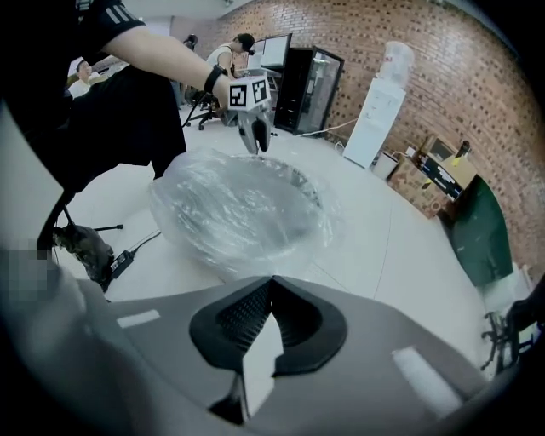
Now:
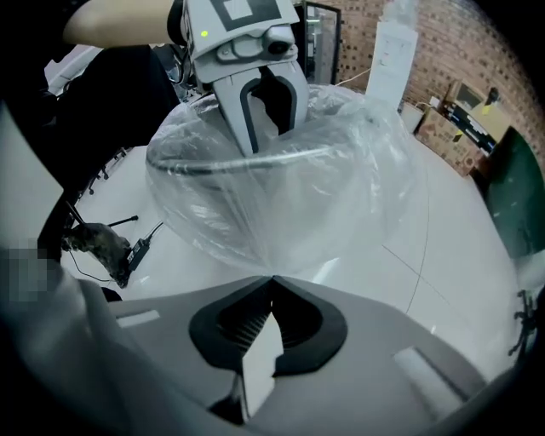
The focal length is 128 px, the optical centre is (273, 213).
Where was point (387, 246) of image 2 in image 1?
[341, 283]
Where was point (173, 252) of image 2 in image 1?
[158, 270]
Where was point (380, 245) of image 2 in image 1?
[335, 282]
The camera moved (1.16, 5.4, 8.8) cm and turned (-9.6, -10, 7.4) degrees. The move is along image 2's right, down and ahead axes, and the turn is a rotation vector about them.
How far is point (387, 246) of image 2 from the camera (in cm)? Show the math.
In image 1: (341, 283)
Lens distortion: too large to triangulate
Estimated depth: about 30.1 cm
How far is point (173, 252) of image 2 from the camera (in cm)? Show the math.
In image 1: (158, 270)
Lens distortion: too large to triangulate
Estimated depth: about 34.2 cm
